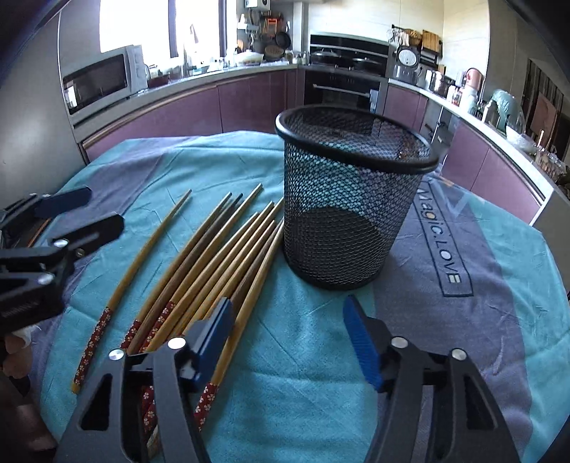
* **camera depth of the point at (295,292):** 0.14m
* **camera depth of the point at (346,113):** 0.12m
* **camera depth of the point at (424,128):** 1.45m
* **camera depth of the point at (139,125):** 0.52m
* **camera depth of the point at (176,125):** 0.69m
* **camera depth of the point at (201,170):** 0.24m
